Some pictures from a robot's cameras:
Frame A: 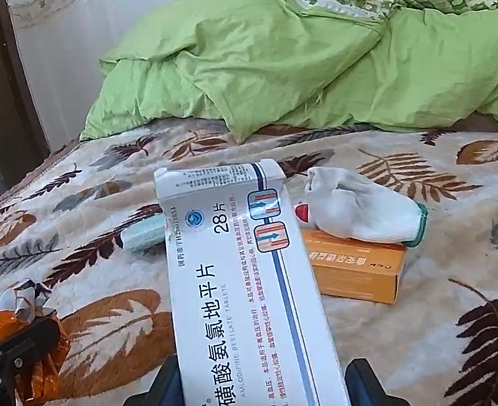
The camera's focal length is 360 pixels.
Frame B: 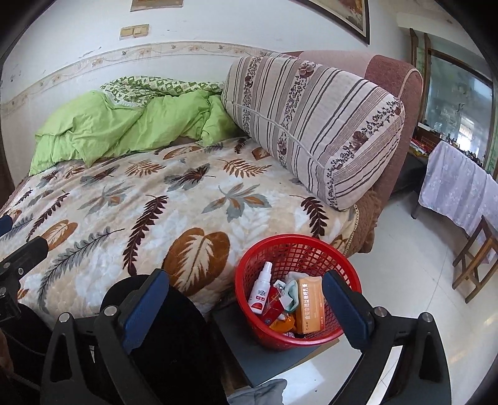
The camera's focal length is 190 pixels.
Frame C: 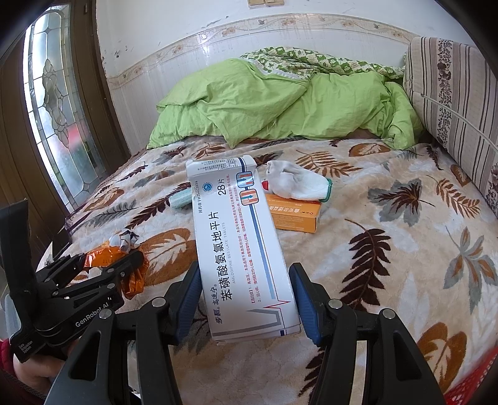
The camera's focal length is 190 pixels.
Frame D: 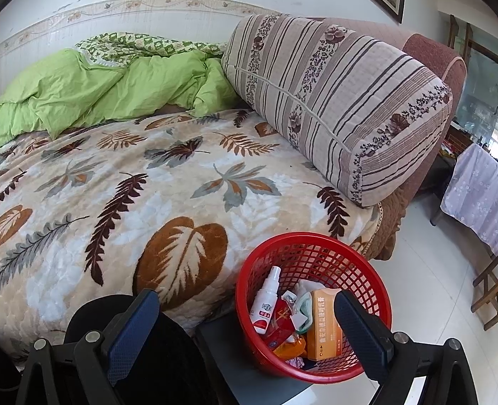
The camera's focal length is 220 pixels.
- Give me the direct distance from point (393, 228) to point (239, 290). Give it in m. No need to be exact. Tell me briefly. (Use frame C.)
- Around 0.24m, point to point.
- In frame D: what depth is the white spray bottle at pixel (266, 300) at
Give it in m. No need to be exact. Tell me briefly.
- Roughly 0.27m.
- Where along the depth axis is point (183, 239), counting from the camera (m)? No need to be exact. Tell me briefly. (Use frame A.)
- Depth: 0.13m.
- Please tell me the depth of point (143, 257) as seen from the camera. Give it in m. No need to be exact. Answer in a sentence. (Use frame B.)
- The depth is 0.29m.
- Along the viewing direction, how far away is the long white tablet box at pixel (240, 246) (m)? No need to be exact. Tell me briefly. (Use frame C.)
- About 0.11m.
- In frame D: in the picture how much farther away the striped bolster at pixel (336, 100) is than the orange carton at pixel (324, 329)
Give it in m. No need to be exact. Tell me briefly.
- Around 0.13m, I think.
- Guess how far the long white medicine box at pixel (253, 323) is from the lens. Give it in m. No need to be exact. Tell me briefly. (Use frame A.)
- Maybe 0.11m.
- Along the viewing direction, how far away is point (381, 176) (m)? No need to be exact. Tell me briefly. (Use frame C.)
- 0.30m from the camera.
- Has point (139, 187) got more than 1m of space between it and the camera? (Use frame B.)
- No.
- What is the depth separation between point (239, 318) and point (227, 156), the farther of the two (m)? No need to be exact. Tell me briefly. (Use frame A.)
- Around 0.42m, I think.
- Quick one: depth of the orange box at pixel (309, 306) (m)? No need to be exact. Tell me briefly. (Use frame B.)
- 0.30m.
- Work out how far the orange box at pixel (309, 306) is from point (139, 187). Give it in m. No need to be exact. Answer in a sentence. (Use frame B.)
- They're about 0.49m apart.
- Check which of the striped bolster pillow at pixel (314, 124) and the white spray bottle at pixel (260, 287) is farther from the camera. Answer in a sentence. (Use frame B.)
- It would be the striped bolster pillow.
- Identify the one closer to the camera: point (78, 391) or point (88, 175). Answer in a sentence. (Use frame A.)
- Pretty sure it's point (78, 391).
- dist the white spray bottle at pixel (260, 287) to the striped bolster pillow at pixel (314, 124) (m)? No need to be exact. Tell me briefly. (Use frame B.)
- 0.39m or so.
